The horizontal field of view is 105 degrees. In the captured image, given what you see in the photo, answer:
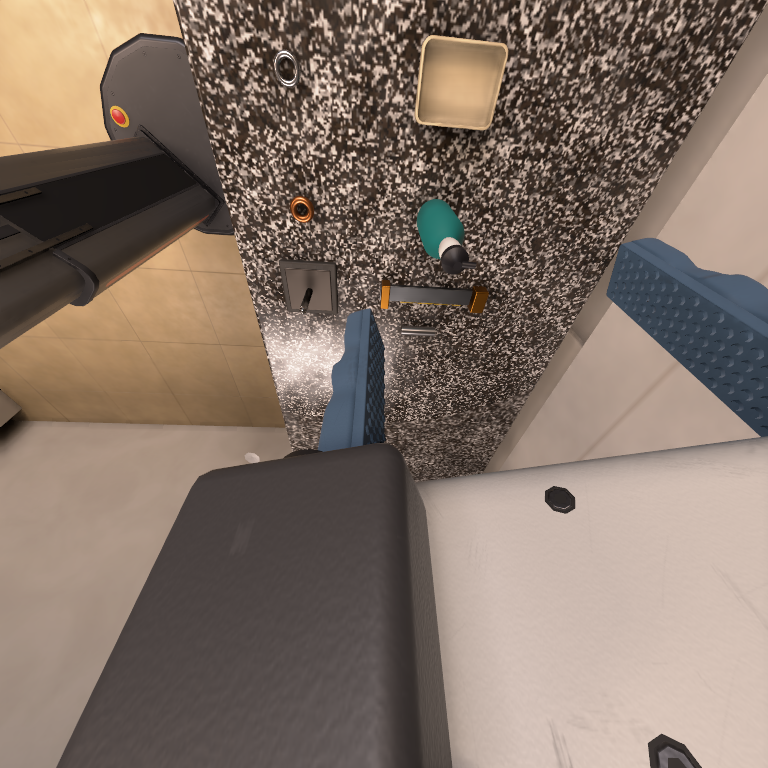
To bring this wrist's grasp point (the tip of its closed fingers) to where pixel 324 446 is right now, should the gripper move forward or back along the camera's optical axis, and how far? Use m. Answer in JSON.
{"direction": "back", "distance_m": 0.055}

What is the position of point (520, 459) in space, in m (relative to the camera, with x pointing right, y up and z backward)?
(0.425, -0.235, -0.905)

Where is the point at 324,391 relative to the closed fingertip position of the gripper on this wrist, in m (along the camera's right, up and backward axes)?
(-0.151, -0.046, -0.611)

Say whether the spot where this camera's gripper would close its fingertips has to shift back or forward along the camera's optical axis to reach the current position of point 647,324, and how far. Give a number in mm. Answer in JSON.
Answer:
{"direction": "back", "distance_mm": 32}

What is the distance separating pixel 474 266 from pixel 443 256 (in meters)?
0.04

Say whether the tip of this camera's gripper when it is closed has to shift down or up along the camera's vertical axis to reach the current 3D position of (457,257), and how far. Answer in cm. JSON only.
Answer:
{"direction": "up", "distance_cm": 11.9}

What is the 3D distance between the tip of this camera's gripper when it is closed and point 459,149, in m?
0.43

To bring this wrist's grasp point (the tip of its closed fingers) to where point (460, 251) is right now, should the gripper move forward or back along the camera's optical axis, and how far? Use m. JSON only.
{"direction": "forward", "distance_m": 0.201}

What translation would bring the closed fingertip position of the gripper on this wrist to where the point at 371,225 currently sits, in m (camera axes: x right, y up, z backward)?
(-0.018, 0.235, -0.344)

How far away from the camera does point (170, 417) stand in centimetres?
219.7

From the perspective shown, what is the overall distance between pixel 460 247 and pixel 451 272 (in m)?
0.03

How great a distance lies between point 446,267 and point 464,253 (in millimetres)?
24

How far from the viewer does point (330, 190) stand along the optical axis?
443mm

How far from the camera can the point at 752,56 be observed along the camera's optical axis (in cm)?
40.5

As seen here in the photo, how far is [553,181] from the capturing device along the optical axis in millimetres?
441

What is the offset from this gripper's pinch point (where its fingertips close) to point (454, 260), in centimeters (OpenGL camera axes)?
(8.3, 11.6, -20.0)

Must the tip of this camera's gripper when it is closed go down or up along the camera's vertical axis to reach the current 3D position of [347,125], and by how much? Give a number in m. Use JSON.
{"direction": "up", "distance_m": 0.323}

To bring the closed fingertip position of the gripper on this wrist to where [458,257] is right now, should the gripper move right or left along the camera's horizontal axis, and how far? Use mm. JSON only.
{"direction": "right", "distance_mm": 88}

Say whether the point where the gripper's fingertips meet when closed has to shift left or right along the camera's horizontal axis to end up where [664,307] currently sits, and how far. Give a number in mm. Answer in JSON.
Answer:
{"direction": "right", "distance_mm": 92}

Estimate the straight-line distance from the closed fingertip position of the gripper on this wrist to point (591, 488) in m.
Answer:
0.10
